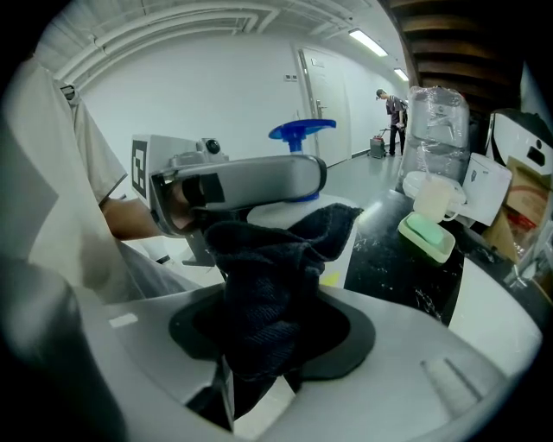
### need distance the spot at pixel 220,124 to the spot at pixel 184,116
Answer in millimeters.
429 millimeters

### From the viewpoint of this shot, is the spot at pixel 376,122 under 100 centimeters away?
no

